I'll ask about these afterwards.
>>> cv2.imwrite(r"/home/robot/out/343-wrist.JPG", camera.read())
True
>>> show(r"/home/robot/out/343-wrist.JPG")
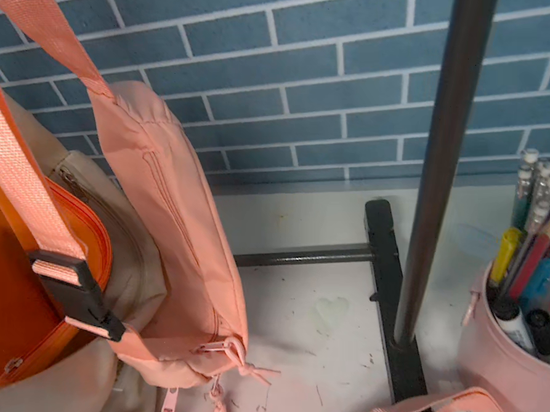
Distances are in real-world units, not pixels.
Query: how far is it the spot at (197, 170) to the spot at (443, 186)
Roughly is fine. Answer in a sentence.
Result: The segment joining the spot at (197, 170) and the spot at (443, 186) has a length of 171mm.
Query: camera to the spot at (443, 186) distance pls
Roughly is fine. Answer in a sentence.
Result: From where the picture was taken, the spot at (443, 186) is about 226mm away.
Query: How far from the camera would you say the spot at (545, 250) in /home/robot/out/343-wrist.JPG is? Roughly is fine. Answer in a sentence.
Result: The scene depth at the spot at (545, 250) in /home/robot/out/343-wrist.JPG is 271mm.
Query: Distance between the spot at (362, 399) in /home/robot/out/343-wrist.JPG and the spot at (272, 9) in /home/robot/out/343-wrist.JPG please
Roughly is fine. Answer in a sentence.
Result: A string stretched from the spot at (362, 399) in /home/robot/out/343-wrist.JPG to the spot at (272, 9) in /home/robot/out/343-wrist.JPG would measure 346mm.
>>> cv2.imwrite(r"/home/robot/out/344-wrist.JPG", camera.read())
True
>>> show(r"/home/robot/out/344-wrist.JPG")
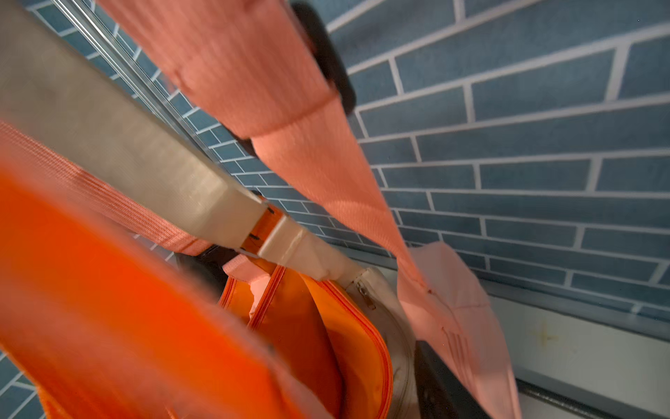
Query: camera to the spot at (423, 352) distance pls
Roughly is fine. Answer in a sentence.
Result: The spot at (423, 352) appears at a camera distance of 85mm.
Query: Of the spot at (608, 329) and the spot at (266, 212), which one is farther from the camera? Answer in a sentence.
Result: In this photo, of the spot at (266, 212) and the spot at (608, 329), the more distant one is the spot at (608, 329).
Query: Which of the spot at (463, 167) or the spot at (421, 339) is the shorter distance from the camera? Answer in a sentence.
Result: Between the spot at (421, 339) and the spot at (463, 167), the nearer to the camera turns out to be the spot at (421, 339).
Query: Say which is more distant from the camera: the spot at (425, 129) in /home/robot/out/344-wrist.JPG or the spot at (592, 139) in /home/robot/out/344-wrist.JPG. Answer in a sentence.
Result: In terms of distance to the camera, between the spot at (425, 129) in /home/robot/out/344-wrist.JPG and the spot at (592, 139) in /home/robot/out/344-wrist.JPG the larger belongs to the spot at (425, 129) in /home/robot/out/344-wrist.JPG.
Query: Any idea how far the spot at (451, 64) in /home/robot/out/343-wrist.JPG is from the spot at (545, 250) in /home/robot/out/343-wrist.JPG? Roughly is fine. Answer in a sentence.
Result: The actual distance between the spot at (451, 64) in /home/robot/out/343-wrist.JPG and the spot at (545, 250) in /home/robot/out/343-wrist.JPG is close to 152mm.
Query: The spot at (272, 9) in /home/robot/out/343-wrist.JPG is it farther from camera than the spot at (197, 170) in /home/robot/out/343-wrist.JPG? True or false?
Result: true
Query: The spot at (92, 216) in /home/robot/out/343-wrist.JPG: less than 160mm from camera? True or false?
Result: false
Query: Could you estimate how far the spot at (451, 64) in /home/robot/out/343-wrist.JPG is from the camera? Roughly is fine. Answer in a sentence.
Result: Along the camera's viewing axis, the spot at (451, 64) in /home/robot/out/343-wrist.JPG is 178mm out.
